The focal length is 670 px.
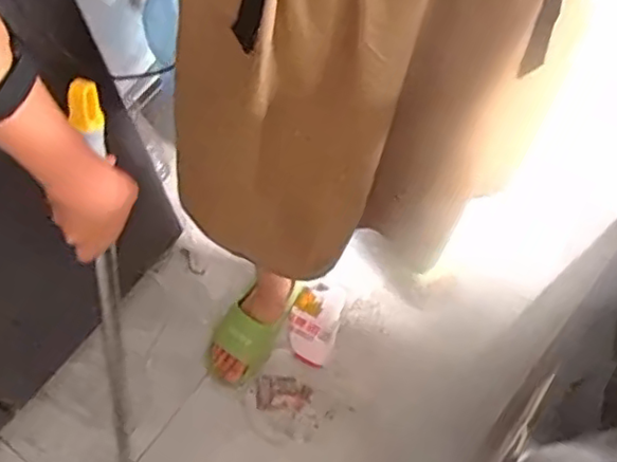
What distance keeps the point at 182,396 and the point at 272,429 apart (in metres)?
0.193

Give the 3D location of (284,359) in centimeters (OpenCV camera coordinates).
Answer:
(-5.1, 26.8, 139.9)

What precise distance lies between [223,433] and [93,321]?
0.342 meters

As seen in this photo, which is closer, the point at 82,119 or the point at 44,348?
the point at 82,119

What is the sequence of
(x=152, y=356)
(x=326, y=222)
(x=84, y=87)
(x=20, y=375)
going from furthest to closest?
1. (x=152, y=356)
2. (x=20, y=375)
3. (x=326, y=222)
4. (x=84, y=87)

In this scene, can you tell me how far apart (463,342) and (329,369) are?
0.267 m

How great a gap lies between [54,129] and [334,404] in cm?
94.2

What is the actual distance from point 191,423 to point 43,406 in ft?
0.969

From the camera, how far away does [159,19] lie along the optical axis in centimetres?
129.8

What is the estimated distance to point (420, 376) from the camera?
1.307 meters

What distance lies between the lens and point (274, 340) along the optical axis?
4.461 ft

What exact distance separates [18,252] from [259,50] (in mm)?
724

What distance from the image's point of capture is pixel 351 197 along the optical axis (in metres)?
0.790

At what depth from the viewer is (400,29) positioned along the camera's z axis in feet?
1.798

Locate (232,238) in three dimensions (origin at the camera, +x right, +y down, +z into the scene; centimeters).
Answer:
(-10.7, 1.0, 94.5)

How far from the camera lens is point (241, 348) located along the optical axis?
1317 mm

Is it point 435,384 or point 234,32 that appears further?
point 435,384

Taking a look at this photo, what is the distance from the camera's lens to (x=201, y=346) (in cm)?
138.9

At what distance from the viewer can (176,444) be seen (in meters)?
1.288

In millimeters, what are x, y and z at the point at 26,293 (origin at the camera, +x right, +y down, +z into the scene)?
(-500, 111, 1195)

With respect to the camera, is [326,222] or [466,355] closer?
[326,222]

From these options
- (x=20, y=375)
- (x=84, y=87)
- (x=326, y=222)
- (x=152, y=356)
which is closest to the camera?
(x=84, y=87)

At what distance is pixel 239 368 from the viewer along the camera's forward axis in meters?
1.332
